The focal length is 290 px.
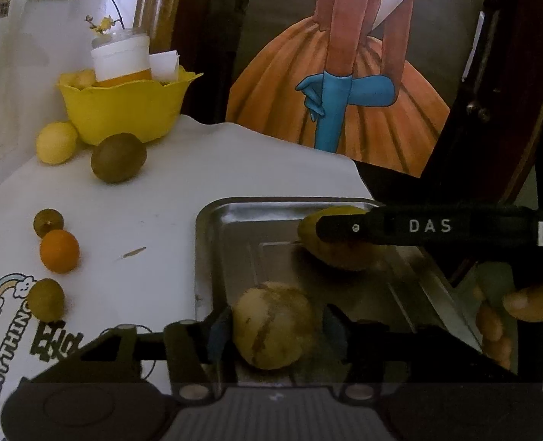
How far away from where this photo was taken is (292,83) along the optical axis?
0.636 metres

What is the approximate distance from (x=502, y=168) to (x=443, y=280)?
615 mm

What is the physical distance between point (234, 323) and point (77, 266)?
0.136 m

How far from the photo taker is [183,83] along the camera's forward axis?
321mm

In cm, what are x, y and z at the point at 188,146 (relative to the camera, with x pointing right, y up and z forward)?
(-11.6, 10.5, 37.8)

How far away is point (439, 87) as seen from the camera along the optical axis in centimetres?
61.2

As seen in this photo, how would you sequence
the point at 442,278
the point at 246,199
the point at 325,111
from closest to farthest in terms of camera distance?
the point at 442,278 < the point at 246,199 < the point at 325,111

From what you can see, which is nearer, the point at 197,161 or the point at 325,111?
the point at 197,161

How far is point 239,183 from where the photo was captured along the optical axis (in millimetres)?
324

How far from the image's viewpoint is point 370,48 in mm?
570

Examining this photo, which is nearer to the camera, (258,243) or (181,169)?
(258,243)

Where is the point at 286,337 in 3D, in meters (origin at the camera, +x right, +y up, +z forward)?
(0.007, -0.058, 0.131)

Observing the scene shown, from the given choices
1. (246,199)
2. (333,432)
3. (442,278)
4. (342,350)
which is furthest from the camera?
(246,199)

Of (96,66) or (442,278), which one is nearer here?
(442,278)

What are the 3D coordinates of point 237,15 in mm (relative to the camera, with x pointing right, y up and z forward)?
(-80, 485, 531)

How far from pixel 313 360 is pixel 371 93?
676 millimetres

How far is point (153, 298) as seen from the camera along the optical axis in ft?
0.569

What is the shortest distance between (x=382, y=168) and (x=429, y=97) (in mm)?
256

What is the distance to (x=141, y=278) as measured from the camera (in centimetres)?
18.5

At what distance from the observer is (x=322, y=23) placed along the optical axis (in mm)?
543

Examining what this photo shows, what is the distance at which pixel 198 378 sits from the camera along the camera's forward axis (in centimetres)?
6.2

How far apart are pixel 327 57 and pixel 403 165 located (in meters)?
0.381

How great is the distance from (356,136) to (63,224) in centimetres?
69.4
